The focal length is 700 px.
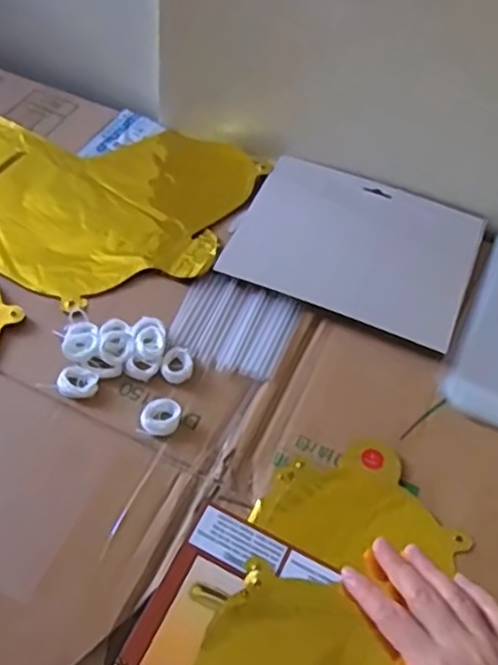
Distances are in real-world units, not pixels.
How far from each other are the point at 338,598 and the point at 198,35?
48.2 cm

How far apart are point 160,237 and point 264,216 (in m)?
0.095

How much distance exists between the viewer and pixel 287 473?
18.88 inches

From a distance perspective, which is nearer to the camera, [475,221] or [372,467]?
[372,467]

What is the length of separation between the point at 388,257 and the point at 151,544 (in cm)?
32.0

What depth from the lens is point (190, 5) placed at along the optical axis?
0.612 meters

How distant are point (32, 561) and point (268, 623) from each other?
0.493 ft

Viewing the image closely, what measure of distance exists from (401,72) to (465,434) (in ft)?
1.149

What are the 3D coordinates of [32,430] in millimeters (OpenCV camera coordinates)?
(-152, 69, 475)

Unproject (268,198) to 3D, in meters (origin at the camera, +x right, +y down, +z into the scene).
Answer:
(0.017, -0.122, 0.643)

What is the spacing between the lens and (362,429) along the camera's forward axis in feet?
1.692

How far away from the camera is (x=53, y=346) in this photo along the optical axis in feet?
1.695

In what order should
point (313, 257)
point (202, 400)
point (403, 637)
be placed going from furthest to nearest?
point (313, 257)
point (202, 400)
point (403, 637)

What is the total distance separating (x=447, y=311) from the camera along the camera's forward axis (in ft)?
1.899

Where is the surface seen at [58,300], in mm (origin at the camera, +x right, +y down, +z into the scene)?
(-154, -26, 551)

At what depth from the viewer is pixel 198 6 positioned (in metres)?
0.614

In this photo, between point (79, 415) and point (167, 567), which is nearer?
point (167, 567)

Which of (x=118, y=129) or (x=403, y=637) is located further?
(x=118, y=129)

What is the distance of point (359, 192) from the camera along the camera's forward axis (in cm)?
65.7

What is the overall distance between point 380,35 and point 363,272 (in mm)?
229

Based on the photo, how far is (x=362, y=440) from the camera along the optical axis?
20.03 inches

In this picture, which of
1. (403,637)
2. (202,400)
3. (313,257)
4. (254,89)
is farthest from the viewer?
(254,89)

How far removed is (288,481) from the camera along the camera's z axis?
1.561 ft
